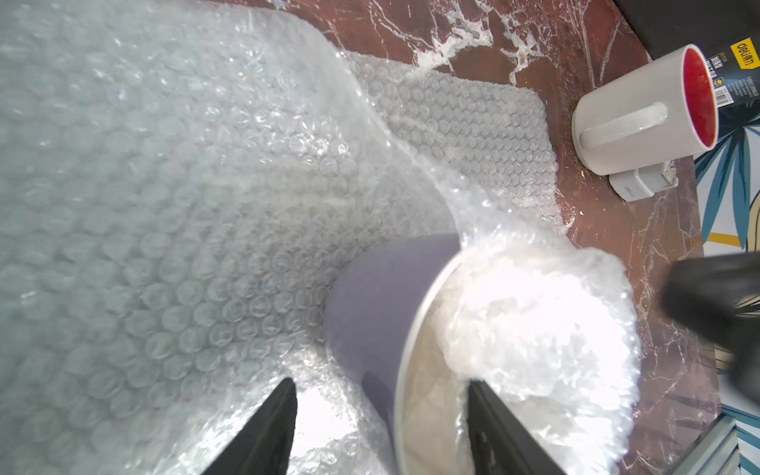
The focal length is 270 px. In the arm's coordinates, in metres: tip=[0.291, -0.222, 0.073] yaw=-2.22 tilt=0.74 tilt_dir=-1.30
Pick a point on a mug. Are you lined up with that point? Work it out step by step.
Mug: at (645, 121)
Where the gripper would land, going straight down: (332, 348)
Offset right in the image: about 0.234 m
Offset up in the image: about 0.145 m
Image right, in the arm's axes = (cos(yaw), sin(yaw)) = (cos(-2.22), sin(-2.22)) = (-0.605, -0.797)
Image up, in the arm's axes = (-sin(yaw), cos(yaw)) = (0.797, -0.605)
Move = offset right * image right + offset up * image up = 0.234 * (-0.605, -0.797) + 0.145 * (0.797, -0.605) = (-0.026, -0.274) m
Goal = tip + move = (0.291, -0.222) + (-0.026, -0.274) = (0.265, -0.496) m
Length of the move = sqrt((-0.026)^2 + (-0.274)^2) = 0.275 m
Lined up (within 0.02 m)? 0.275 >= 0.02, so no
